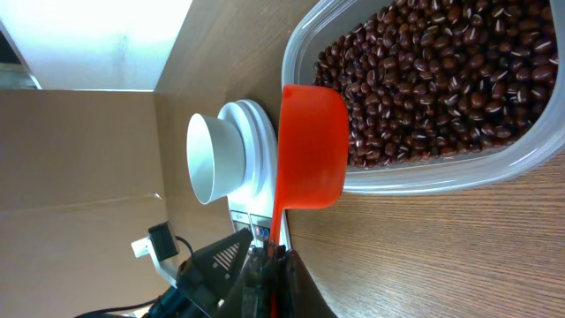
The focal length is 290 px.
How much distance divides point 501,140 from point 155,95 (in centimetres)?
115.5

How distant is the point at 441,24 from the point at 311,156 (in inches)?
4.47

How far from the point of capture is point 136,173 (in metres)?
1.074

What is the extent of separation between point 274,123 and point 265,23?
0.132 meters

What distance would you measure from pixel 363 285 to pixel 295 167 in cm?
22.1

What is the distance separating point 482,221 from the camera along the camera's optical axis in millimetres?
176

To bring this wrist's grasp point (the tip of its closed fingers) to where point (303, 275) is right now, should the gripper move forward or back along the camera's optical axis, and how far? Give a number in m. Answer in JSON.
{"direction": "back", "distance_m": 0.020}

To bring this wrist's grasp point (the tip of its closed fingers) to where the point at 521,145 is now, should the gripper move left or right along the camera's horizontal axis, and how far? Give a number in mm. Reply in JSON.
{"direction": "right", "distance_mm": 85}

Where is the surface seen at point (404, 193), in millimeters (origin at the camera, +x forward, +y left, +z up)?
(144, -63, -17)

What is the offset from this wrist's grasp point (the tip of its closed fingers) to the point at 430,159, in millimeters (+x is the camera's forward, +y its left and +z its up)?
(62, -83, 34)

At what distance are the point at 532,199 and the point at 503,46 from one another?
0.084 metres

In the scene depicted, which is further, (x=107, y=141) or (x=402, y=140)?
(x=107, y=141)

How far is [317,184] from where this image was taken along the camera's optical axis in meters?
0.093

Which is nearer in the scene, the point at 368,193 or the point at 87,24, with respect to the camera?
the point at 368,193

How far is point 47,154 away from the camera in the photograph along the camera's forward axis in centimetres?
95.3

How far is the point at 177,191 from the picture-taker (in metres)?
0.905

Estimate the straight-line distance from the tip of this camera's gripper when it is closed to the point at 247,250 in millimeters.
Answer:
308

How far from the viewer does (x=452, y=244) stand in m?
0.193

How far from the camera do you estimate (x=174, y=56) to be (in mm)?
807

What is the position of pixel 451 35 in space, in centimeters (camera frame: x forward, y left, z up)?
(14.4, -8.7, 6.2)

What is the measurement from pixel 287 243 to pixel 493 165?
0.924 feet

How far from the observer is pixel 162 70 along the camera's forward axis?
95.4cm

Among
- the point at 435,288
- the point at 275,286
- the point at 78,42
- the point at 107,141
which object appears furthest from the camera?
the point at 107,141

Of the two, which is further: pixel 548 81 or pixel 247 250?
pixel 247 250

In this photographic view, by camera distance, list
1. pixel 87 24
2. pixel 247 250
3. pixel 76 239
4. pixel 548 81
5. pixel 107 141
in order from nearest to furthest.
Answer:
pixel 548 81 < pixel 247 250 < pixel 87 24 < pixel 76 239 < pixel 107 141

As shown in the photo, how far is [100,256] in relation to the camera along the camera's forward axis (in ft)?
3.234

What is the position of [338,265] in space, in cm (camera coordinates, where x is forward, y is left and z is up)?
(29.2, -6.0, -10.9)
